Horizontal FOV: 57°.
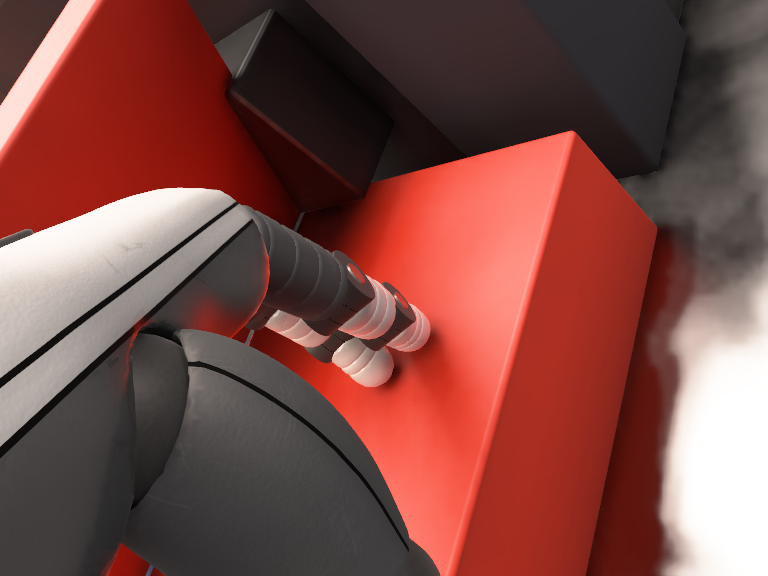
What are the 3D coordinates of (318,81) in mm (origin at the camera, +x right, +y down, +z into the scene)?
(-25, -80, 273)

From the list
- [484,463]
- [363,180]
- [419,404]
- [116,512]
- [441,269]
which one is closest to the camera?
[116,512]

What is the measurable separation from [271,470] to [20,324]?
0.032m

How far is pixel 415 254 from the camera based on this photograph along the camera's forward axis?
0.802ft

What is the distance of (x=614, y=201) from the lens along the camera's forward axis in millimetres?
233

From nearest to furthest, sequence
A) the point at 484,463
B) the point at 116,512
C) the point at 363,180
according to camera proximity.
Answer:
the point at 116,512
the point at 484,463
the point at 363,180

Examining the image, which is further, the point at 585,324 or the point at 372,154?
the point at 372,154

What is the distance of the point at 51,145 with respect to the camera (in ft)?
0.611

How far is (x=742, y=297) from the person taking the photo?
0.219 meters

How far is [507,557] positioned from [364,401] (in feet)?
0.215

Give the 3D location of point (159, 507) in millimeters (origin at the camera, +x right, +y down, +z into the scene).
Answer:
(-26, 25, 80)

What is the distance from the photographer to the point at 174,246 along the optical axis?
4.07 inches

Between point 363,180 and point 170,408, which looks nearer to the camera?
point 170,408

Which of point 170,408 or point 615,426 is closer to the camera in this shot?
point 170,408

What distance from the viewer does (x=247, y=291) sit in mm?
117

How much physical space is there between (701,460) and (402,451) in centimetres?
8.7

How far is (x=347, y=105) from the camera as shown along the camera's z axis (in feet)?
0.927

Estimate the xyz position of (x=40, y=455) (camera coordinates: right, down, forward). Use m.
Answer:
(-0.031, 0.015, 0.063)

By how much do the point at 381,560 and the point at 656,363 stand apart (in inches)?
6.37

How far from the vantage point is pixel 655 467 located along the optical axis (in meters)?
0.212

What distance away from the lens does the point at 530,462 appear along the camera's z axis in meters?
0.194

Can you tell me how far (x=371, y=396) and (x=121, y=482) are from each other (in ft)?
0.501
